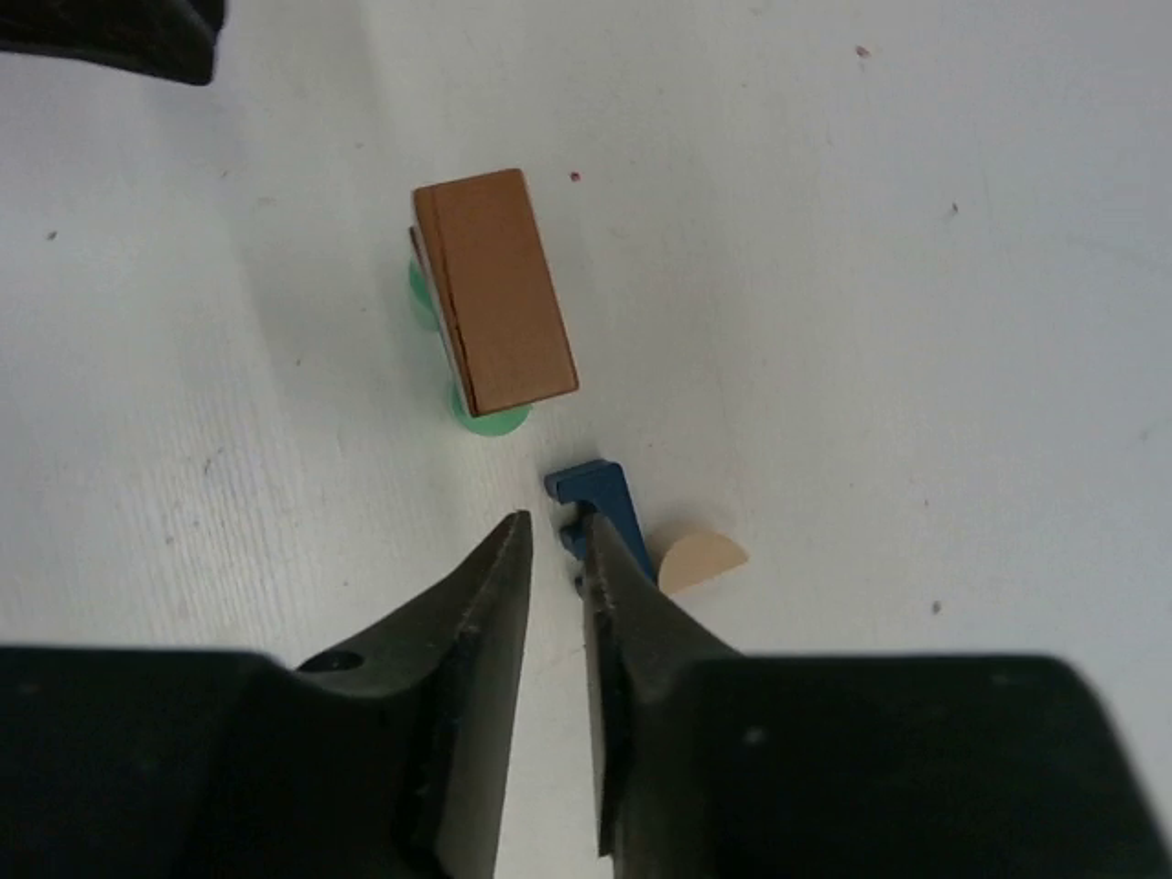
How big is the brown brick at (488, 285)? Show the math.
Physical size: about 5.9 cm
Endpoints: (460, 181), (521, 407)
Size in the image = sqrt((521 - 460)^2 + (407 - 181)^2) = 234 px
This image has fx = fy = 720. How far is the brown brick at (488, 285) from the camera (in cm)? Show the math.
Distance = focal length * physical size / size in the image = 720 * 5.9 / 234 = 18.2 cm
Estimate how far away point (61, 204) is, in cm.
27.8
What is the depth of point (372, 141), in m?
0.303
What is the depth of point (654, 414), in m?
0.337
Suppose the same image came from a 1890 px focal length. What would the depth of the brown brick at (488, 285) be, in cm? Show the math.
Distance = focal length * physical size / size in the image = 1890 * 5.9 / 234 = 47.7 cm
